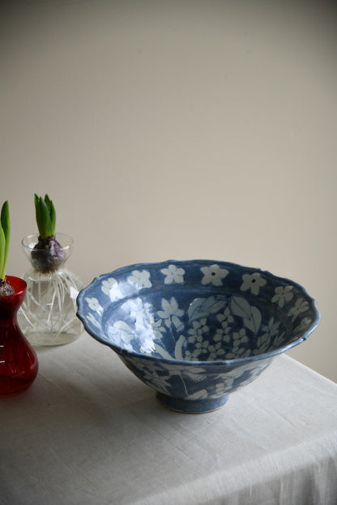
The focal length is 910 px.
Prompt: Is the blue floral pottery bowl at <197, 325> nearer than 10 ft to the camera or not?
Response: yes

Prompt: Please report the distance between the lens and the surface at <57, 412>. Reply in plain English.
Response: Its depth is about 3.7 ft.

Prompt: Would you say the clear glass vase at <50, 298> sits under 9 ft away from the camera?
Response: yes

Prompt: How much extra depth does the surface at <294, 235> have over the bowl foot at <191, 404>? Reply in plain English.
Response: About 1.6 ft further away.

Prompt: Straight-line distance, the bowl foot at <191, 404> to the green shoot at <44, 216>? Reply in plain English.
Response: 1.1 ft

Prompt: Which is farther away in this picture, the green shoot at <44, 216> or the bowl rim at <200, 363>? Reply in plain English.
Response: My answer is the green shoot.

